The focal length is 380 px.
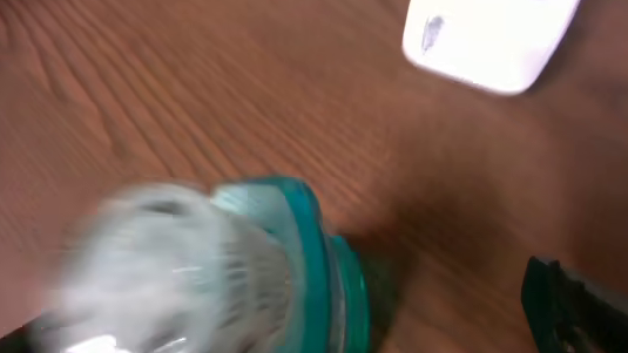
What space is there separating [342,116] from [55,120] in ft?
0.708

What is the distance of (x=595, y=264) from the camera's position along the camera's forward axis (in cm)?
20.5

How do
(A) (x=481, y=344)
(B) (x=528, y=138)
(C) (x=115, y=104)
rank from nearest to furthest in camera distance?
(A) (x=481, y=344) → (B) (x=528, y=138) → (C) (x=115, y=104)

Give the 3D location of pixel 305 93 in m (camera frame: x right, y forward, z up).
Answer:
(-0.006, 0.268, 0.059)

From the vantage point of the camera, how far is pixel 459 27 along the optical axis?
0.207 meters

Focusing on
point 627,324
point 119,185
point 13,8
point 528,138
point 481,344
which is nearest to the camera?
point 627,324

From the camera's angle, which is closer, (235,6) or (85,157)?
(85,157)

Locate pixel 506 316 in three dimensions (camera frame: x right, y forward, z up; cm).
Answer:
(10.2, 20.2, -7.4)

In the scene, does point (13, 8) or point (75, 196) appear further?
point (13, 8)

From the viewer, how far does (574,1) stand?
189 mm

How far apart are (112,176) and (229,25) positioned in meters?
0.146

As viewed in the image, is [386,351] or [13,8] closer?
[386,351]

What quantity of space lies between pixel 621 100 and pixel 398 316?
19.9cm

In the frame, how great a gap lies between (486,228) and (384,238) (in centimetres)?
5.9

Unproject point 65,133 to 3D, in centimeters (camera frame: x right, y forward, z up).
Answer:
(-18.4, 28.0, 3.2)

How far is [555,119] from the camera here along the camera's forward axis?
23.9cm

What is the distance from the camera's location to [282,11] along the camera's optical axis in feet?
0.985

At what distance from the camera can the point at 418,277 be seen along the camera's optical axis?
215mm

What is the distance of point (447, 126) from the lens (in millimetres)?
246

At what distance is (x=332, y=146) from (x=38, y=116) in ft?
0.747

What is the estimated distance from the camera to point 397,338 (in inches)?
8.05

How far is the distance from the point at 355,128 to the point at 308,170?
0.140 ft

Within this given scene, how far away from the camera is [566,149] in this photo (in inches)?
9.07
